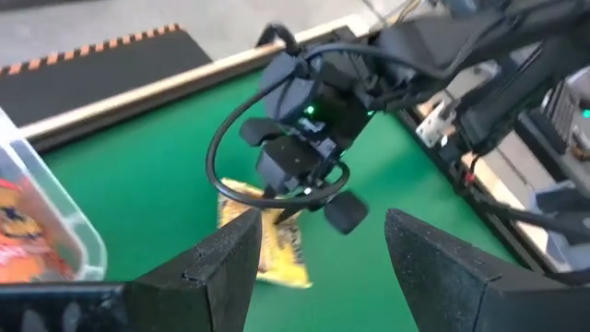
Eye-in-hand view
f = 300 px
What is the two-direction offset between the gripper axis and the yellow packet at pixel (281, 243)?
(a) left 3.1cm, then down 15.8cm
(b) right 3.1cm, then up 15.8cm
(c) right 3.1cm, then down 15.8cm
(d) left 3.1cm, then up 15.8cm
(a)

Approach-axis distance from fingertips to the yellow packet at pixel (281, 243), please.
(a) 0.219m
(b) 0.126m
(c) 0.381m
(a)

